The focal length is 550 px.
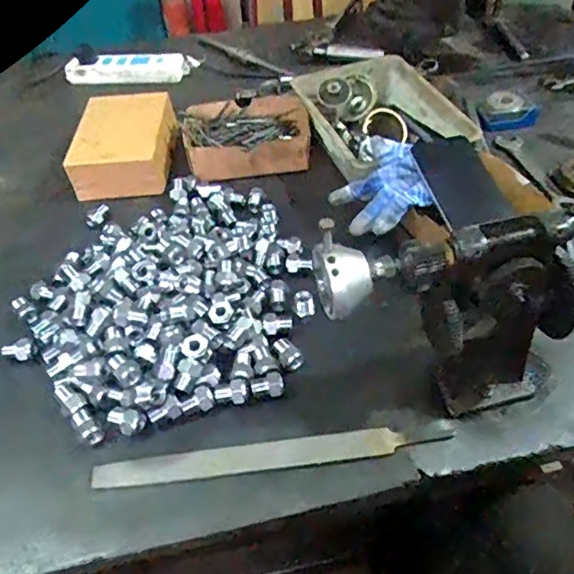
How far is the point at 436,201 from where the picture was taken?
625 mm

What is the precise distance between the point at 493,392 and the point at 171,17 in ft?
7.537

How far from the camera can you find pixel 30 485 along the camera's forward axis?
0.468 meters

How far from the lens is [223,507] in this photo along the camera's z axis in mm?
454

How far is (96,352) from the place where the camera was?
20.48 inches

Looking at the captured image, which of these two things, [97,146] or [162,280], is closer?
[162,280]

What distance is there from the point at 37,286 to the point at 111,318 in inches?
5.19

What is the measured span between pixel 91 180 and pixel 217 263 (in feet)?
0.889

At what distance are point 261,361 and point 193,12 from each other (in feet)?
7.081

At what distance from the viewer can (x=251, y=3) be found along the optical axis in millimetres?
1811

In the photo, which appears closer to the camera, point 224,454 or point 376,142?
point 224,454

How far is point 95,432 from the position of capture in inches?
18.83

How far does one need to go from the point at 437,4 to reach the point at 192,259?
0.728m

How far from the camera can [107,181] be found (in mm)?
729

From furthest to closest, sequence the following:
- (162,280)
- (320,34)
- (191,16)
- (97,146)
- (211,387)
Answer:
(191,16), (320,34), (97,146), (162,280), (211,387)

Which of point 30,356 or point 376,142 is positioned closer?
point 30,356

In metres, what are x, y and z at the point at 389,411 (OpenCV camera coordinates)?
(0.090, 0.110, 0.486)

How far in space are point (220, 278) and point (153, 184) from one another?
23.7 centimetres

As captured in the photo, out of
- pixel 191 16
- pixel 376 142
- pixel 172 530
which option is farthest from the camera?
pixel 191 16

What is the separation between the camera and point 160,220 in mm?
683

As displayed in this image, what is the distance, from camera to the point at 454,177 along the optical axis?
668 mm

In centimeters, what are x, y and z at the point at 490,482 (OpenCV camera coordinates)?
(19.5, 18.7, 52.9)

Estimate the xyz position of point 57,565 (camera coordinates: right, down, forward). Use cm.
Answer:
(-17.6, 21.4, 42.3)
